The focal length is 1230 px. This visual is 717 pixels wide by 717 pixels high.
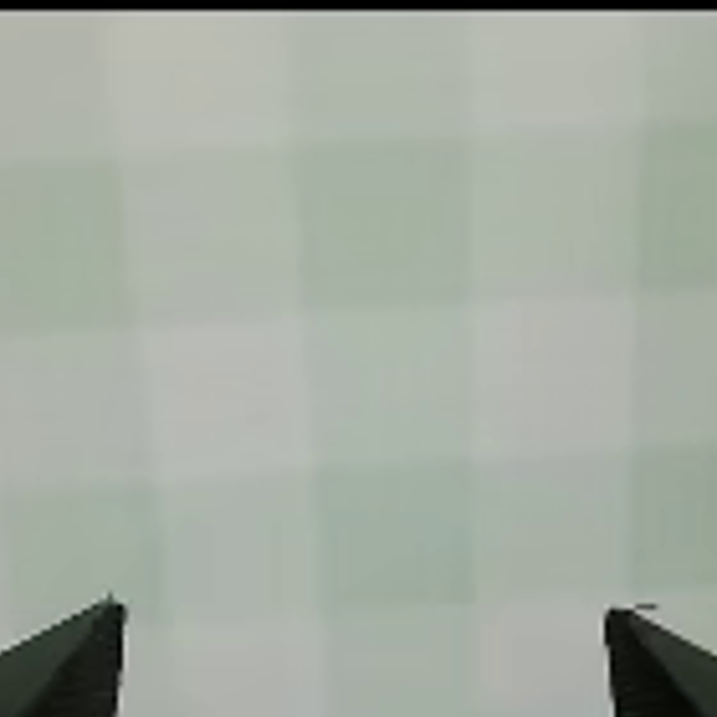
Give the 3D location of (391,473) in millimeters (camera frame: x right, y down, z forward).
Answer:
(8, 28, 300)

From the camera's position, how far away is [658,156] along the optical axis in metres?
0.282

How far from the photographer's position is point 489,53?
0.905ft

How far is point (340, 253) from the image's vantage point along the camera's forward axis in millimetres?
285

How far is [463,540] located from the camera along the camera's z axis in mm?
305

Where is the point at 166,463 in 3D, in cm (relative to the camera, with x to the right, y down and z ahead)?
(-4.6, 2.5, 29.7)

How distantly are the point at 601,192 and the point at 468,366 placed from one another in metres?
0.050

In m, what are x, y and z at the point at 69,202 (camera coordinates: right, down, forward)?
(-0.065, -0.035, 0.281)

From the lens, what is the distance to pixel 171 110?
0.277 meters

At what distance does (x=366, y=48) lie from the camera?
0.901 feet

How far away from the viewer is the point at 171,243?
28.4 cm

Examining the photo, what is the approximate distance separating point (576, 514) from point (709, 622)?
4.8 centimetres

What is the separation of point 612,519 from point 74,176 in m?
0.152

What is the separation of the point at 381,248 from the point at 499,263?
2.8 centimetres

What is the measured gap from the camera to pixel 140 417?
0.965 feet

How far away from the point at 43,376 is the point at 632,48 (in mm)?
153

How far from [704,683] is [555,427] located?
198mm

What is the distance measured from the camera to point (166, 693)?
12.34 inches
